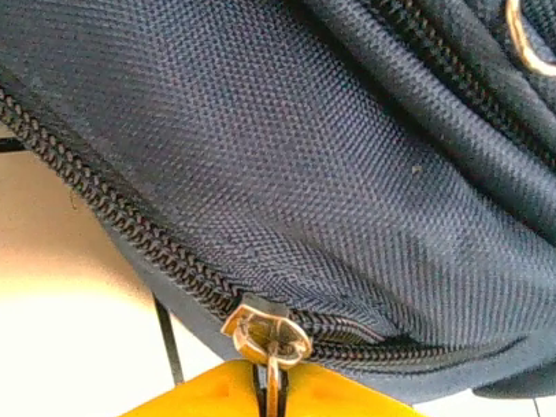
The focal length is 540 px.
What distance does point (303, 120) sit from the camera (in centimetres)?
8.8

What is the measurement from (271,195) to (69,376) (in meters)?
0.087

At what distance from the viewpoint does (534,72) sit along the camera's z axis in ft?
0.283

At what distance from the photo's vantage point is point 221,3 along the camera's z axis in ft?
0.281

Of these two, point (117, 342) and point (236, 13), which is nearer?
point (236, 13)

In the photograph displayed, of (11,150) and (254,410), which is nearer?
(254,410)

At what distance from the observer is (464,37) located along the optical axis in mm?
85

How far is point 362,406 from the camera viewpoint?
76 mm

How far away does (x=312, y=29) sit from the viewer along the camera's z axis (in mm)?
88

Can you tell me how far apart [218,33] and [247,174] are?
0.076 feet

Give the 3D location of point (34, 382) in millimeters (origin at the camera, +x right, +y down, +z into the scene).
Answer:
(-61, 43, 133)

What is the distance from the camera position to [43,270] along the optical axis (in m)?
0.140

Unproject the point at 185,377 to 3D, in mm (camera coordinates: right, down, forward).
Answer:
(-28, 50, 161)

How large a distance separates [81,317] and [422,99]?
0.106m

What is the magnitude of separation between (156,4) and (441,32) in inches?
1.76

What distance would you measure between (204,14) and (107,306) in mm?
94

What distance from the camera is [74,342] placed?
0.142 m

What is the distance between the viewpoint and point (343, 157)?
0.089m

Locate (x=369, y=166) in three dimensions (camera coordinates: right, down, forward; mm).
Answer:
(15, -7, 90)

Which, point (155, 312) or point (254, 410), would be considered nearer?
point (254, 410)
